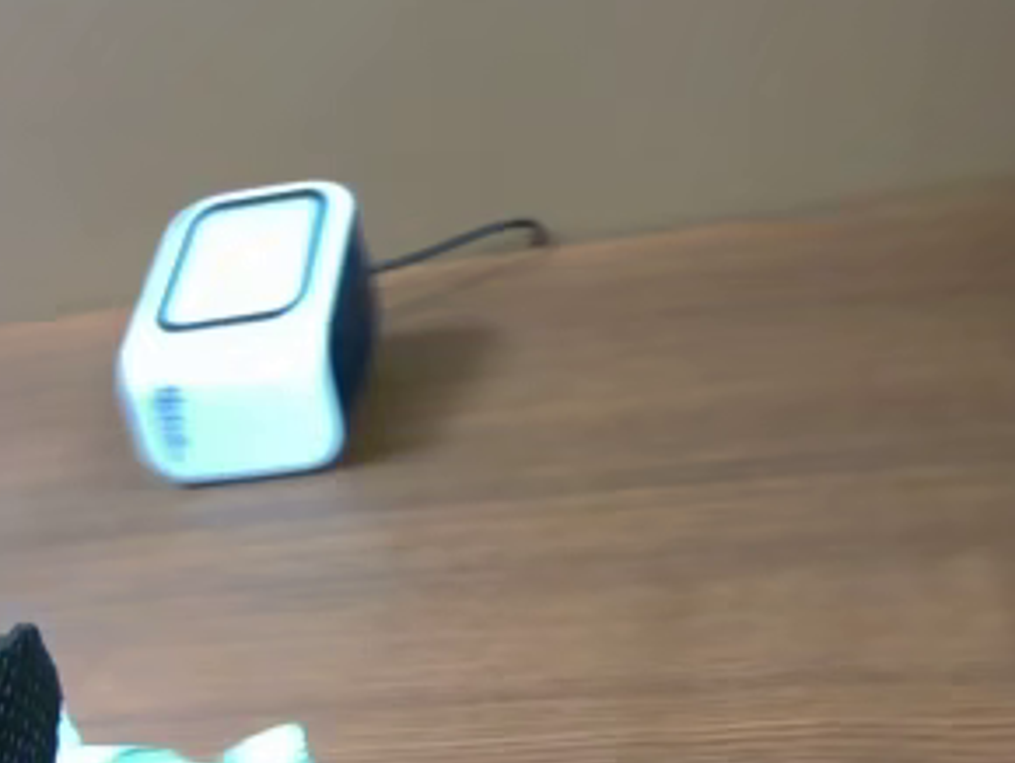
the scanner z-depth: 46.6 cm
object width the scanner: 11.0 cm
